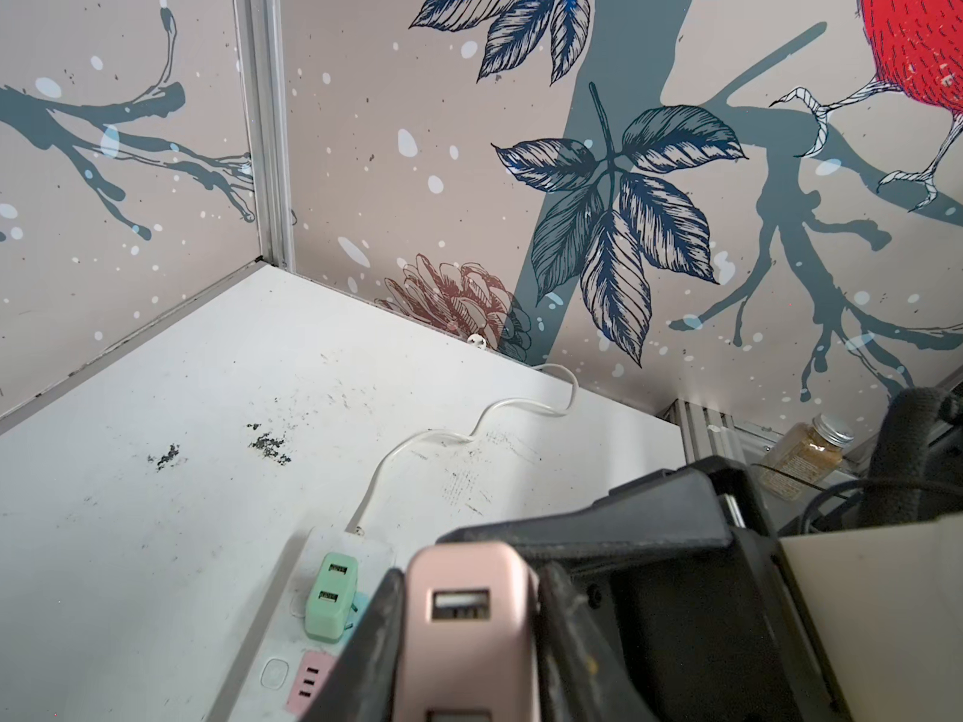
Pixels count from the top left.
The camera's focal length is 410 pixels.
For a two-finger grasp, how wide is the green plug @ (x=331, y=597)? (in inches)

Just about 1.2in.

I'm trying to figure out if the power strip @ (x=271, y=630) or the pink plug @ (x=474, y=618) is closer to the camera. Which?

The pink plug is nearer the lens.

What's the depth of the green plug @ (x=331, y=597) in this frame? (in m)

Around 0.280m.

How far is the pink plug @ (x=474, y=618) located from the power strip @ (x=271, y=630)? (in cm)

I get 29.8cm.

